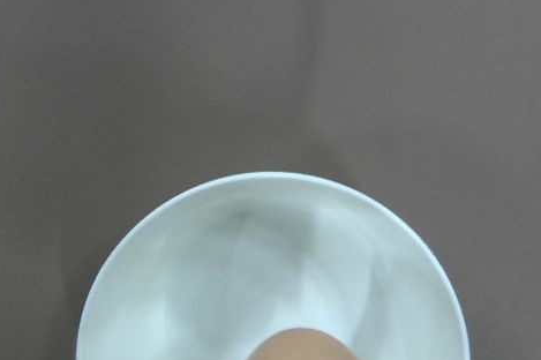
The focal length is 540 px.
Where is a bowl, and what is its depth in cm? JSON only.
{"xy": [249, 256], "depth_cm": 20.8}
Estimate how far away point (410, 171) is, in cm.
20.8
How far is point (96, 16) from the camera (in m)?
0.212
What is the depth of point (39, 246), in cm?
21.3
